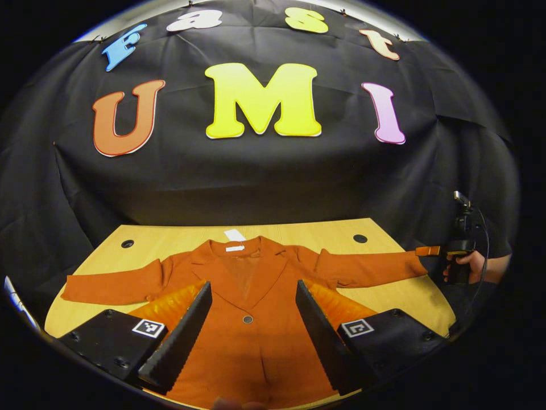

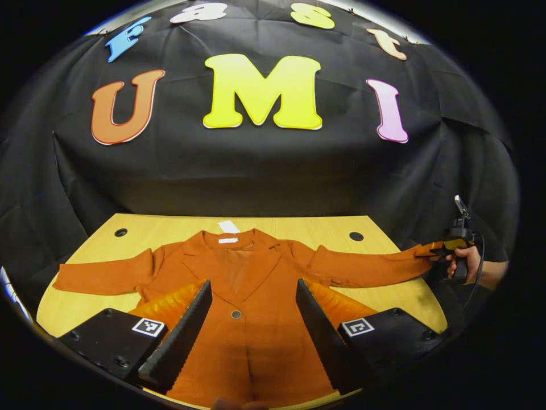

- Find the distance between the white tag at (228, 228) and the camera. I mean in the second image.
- Depth: 59.8 centimetres.
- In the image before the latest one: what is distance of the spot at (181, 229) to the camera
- I'd say 64.3 centimetres.
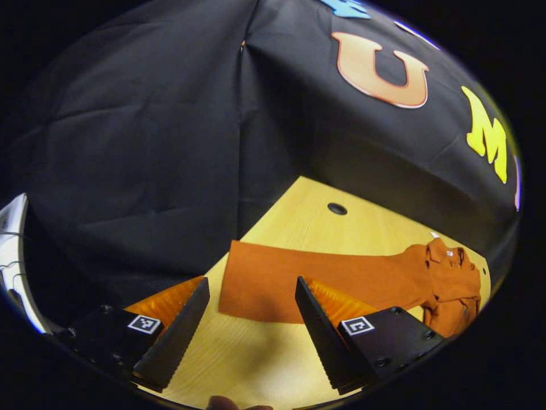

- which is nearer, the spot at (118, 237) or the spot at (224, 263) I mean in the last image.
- The spot at (224, 263), I think.
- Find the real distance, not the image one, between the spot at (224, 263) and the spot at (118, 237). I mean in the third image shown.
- Just about 44.0 centimetres.
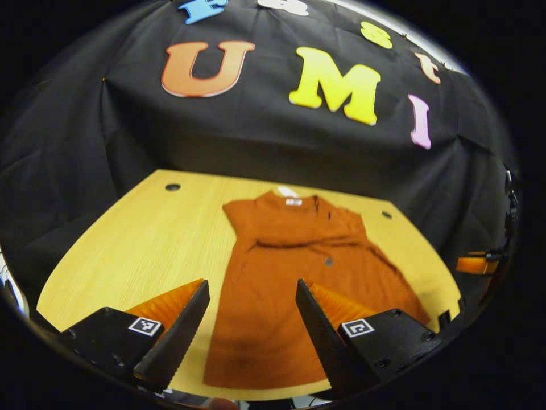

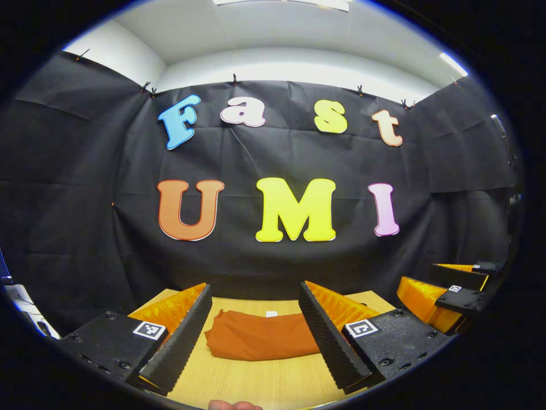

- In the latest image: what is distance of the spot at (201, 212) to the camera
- 44.6 centimetres, roughly.
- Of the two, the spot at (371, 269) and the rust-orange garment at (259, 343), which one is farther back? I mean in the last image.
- The spot at (371, 269), I'd say.
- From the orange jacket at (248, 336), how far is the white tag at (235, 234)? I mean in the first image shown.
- roughly 41.8 centimetres
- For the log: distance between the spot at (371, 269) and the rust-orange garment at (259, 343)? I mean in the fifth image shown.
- Just about 40.1 centimetres.
